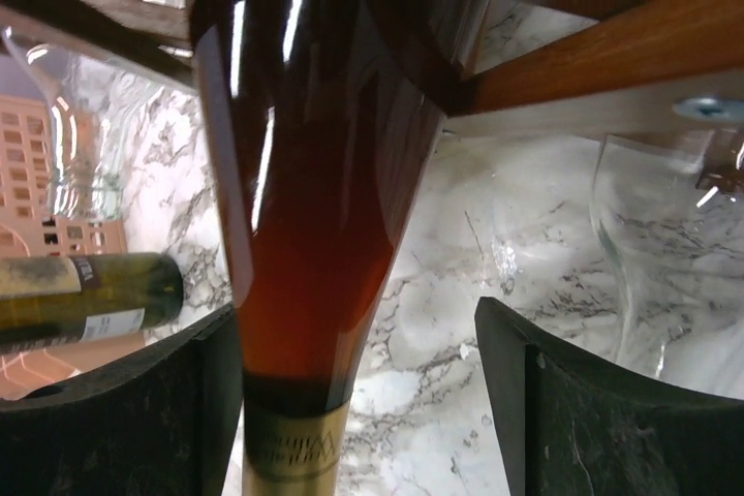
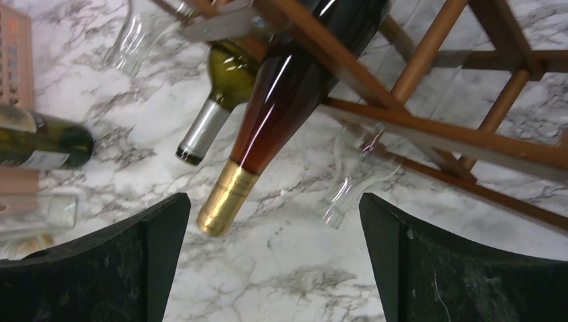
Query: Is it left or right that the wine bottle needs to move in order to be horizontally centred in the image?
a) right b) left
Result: a
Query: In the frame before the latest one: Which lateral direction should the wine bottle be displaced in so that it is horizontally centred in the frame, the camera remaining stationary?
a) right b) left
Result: a
